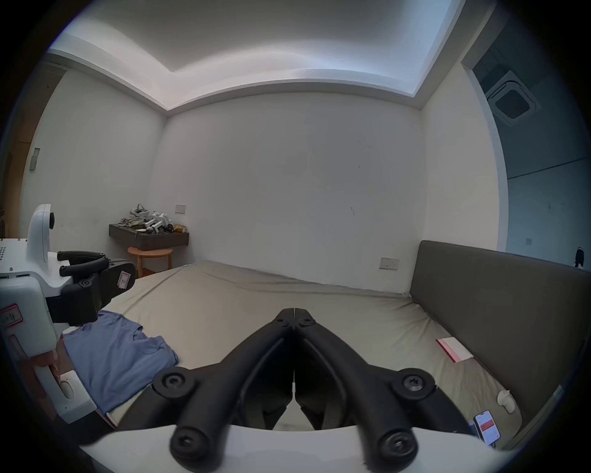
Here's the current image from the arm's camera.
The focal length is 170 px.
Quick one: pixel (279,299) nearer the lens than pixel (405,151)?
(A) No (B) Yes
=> B
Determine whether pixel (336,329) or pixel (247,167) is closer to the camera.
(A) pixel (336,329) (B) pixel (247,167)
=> A
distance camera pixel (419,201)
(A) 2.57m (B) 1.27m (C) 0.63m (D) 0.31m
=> B
